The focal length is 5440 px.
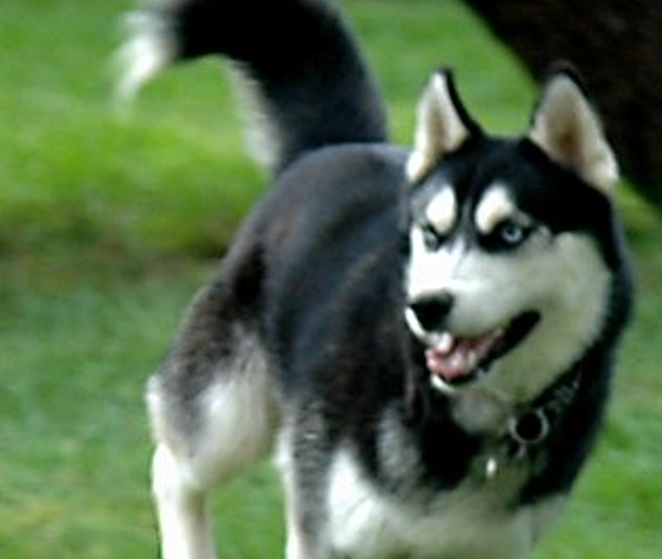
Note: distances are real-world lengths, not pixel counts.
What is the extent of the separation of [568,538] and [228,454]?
284 centimetres

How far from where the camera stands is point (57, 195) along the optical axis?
22172mm

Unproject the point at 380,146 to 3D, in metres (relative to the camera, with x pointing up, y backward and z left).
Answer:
(0.27, -11.02, -0.10)

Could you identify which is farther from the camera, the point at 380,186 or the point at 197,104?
the point at 197,104

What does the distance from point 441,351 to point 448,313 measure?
0.15 metres

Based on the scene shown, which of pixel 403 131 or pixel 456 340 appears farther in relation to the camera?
pixel 403 131

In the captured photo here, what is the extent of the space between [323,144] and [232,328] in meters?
0.90

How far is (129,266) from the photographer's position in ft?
65.7

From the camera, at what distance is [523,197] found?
8.87 m

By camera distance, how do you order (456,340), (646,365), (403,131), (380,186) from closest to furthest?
1. (456,340)
2. (380,186)
3. (646,365)
4. (403,131)

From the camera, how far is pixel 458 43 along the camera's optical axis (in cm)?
3401

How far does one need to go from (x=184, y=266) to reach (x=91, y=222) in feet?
4.26

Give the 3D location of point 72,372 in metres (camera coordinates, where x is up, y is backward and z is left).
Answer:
(-0.28, -16.58, 0.79)

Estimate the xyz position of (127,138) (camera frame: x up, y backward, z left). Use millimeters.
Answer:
(642, -24720, 924)

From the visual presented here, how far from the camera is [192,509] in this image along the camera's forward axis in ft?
36.0

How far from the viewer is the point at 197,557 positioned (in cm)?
1086

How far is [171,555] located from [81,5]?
83.0 feet

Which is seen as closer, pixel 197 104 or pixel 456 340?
pixel 456 340

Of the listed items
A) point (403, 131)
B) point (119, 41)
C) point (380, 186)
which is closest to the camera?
point (380, 186)

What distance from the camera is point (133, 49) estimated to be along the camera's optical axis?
1172 cm

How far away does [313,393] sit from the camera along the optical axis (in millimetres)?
9655

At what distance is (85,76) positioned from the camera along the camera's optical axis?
98.3 feet

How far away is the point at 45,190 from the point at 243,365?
1172 cm
